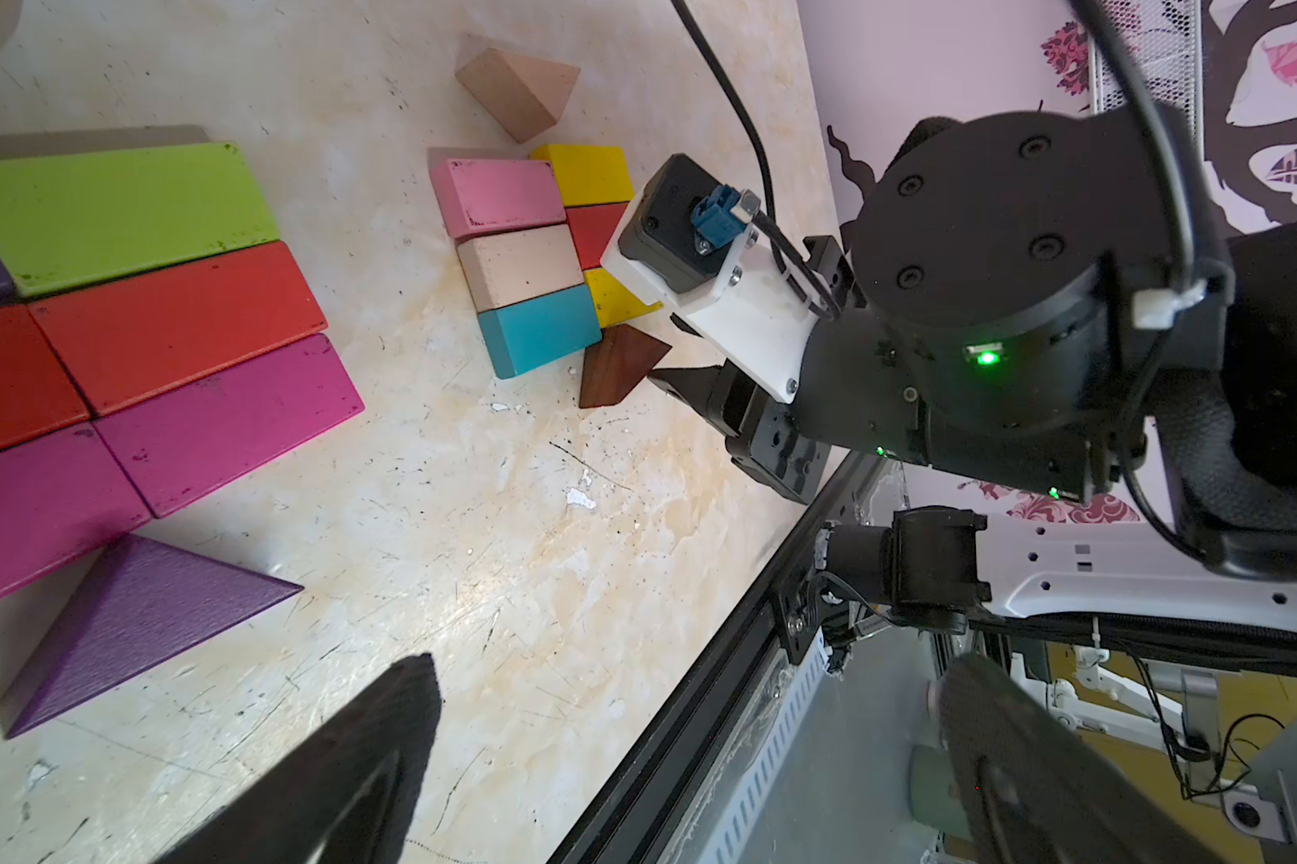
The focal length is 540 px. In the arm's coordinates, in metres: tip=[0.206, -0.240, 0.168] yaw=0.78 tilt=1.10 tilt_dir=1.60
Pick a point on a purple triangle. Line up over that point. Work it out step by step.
Purple triangle: at (131, 623)
Spot straight below the gripper: (317, 610)
Error right in the picture: about -0.052 m
Error up in the picture: about 0.005 m, ignoring height (the point only appears below the landing spot because of the viewpoint)
Picture right, in the arm's axes = (cos(yaw), sin(yaw)) = (cos(0.78), sin(0.78)) = (0.711, 0.703)
Picture up, in the arm's axes = (-sin(yaw), cos(yaw)) = (-0.703, 0.711)
Move = error right * picture right + error up * picture up = -0.052 * (0.711, 0.703) + 0.005 * (-0.703, 0.711) = (-0.040, -0.033) m
New position = tip + move = (0.206, -0.240) + (-0.040, -0.033) = (0.166, -0.273) m
Distance to move = sqrt((-0.040)^2 + (-0.033)^2) = 0.052 m
Lined up to begin with (within 0.02 m)? 0.052 >= 0.02, so no
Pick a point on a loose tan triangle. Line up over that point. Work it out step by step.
Loose tan triangle: at (521, 92)
Spot straight below the gripper: (317, 610)
Error right in the picture: about 0.043 m
Error up in the picture: about 0.210 m
Picture right, in the arm's axes = (cos(yaw), sin(yaw)) = (cos(0.78), sin(0.78)) = (0.711, 0.703)
Picture up, in the arm's axes = (-sin(yaw), cos(yaw)) = (-0.703, 0.711)
Move = error right * picture right + error up * picture up = 0.043 * (0.711, 0.703) + 0.210 * (-0.703, 0.711) = (-0.117, 0.180) m
New position = tip + move = (0.206, -0.240) + (-0.117, 0.180) = (0.089, -0.060) m
Distance to move = sqrt((-0.117)^2 + 0.180^2) = 0.215 m
Lined up to begin with (within 0.02 m)? 0.215 >= 0.02, so no
